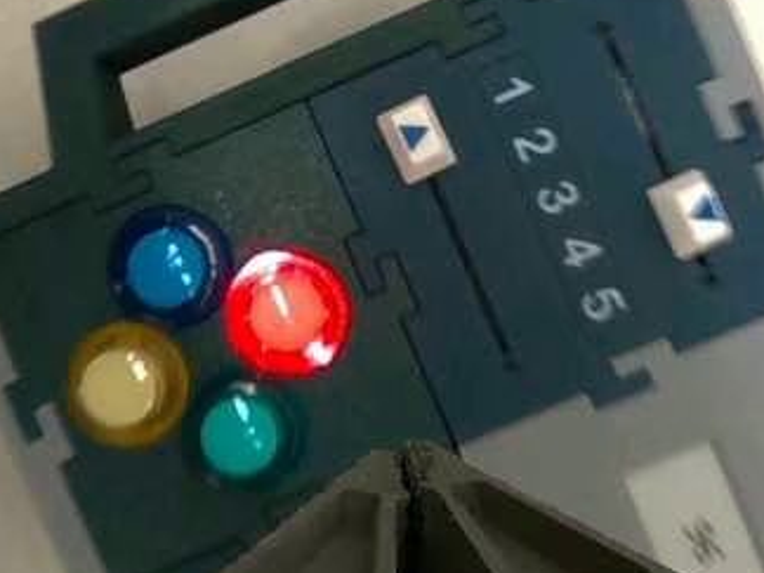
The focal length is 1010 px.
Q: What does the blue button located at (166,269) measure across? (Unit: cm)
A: Around 2.2 cm across.
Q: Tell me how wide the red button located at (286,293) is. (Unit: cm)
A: The red button located at (286,293): about 3.3 cm.
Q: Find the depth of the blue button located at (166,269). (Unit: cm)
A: It's about 25.8 cm away.
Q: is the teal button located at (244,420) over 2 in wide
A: no
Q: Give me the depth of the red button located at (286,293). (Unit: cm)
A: The camera is 25.9 cm from the red button located at (286,293).
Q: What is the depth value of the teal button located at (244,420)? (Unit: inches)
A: I'd say 10.2 in.
